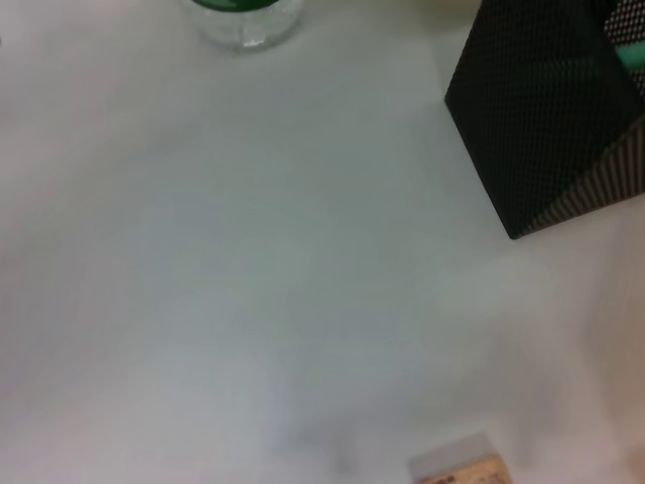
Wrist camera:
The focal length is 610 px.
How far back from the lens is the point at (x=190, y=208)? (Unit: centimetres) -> Roughly 25.4 centimetres
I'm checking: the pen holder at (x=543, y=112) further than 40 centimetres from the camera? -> No
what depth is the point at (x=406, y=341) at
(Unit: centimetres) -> Roughly 23.8 centimetres
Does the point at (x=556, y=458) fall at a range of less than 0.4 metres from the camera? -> Yes
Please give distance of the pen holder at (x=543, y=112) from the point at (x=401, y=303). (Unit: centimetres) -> Roughly 9.0 centimetres
